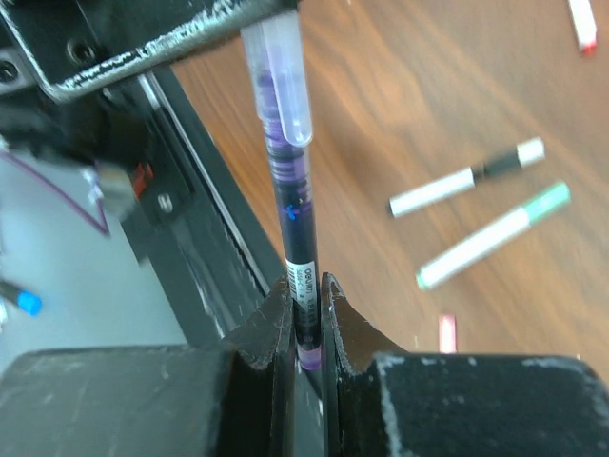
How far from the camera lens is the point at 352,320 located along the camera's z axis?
93mm

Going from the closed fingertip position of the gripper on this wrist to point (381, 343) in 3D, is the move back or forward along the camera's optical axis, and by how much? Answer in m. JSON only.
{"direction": "back", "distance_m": 0.070}

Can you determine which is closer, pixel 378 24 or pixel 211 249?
pixel 378 24

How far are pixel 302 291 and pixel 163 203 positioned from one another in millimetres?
350

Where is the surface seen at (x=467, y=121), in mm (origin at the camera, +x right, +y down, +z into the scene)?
(121, -88, 290)

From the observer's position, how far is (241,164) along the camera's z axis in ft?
1.27

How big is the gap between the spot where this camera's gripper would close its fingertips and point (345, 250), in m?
0.19

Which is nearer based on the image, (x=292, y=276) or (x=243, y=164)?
(x=292, y=276)

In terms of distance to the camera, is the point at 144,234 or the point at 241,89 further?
the point at 144,234

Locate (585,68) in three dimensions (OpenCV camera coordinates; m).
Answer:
(0.190, -0.115, 0.256)

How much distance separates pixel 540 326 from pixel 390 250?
0.400ft

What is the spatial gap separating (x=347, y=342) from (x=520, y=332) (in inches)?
9.68

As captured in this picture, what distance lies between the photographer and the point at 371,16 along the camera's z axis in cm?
32.5

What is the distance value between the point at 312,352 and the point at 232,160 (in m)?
0.30

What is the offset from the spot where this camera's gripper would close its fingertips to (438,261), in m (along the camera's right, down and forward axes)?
(0.100, 0.003, 0.143)

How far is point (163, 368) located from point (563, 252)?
29.7cm

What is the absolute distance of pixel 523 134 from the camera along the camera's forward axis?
27.2cm

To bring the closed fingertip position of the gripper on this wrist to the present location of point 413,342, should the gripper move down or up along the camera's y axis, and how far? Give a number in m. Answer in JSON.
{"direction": "down", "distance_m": 0.071}

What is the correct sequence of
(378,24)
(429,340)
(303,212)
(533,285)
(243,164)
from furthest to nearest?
1. (243,164)
2. (378,24)
3. (429,340)
4. (533,285)
5. (303,212)

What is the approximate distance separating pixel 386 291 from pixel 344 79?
19.2cm

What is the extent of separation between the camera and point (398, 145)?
31.4cm

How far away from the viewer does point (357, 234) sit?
330 millimetres

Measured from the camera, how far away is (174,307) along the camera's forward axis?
416mm

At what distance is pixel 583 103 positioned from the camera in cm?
25.6

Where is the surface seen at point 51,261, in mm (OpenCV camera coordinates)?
(-368, 38, 522)

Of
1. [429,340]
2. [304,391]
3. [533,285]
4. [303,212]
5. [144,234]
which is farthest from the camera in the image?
[144,234]

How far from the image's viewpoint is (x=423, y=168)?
304mm
